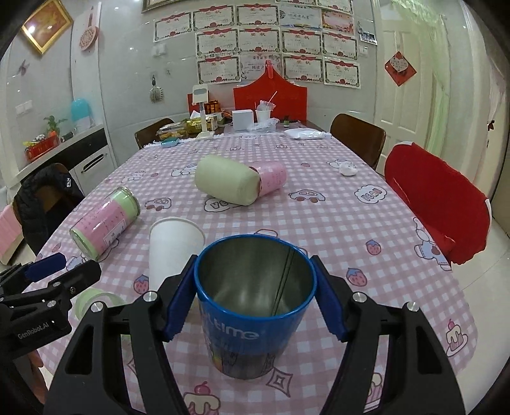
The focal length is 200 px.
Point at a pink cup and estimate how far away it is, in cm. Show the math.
Pixel: (271, 177)
Edge pixels: (266, 161), (274, 190)
Size in pixels = sqrt((274 - 266)^2 + (190 - 161)^2) = 30 px
Physical size ≈ 5.6 cm
Depth = focal length * physical size / size in pixels = 200 * 5.6 / 30 = 37.3 cm
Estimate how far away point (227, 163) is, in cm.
32.7
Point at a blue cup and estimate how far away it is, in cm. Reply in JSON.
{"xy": [255, 306], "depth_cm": 13.1}
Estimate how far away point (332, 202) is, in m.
0.349
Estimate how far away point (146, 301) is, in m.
0.067
